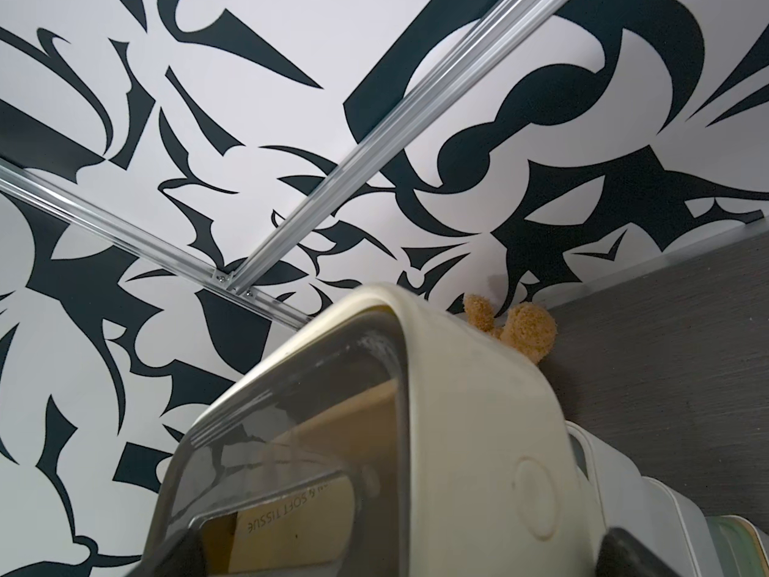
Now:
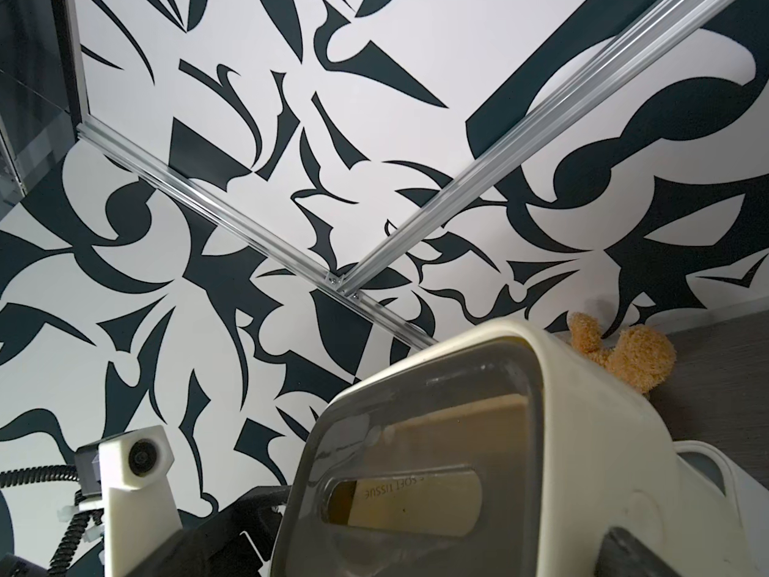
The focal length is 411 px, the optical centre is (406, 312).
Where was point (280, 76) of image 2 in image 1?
[122, 47]
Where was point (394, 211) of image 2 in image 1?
[279, 200]
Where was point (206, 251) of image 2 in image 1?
[57, 254]
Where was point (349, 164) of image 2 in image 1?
[222, 150]
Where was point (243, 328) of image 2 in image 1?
[114, 340]
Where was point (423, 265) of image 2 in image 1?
[318, 257]
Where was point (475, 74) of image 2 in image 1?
[348, 52]
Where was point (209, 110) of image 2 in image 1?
[37, 85]
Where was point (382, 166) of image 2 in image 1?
[260, 151]
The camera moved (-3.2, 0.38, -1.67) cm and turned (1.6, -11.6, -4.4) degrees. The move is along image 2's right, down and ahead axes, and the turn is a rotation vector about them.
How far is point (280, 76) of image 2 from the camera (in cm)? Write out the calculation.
In image 1: (122, 47)
Lens distortion: small, but non-square pixels can throw off triangulation
Depth ~ 53.9 cm
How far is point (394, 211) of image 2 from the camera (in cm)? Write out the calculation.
In image 1: (279, 200)
Lens distortion: small
Without the rotation = (279, 200) rotated by (-1.6, 11.6, 4.4) degrees = (374, 210)
Disparity in x = 374 - 394 = -20 px
Pixels from centre = 374 - 406 = -32 px
Depth = (focal length * move right - pixels from centre * move ahead) / disparity = (411 * (-3.2) - (-32) * (-1.67)) / (-20) = (-1315.2 - 53.44) / (-20) = -1368.64 / (-20) = 68.4 cm
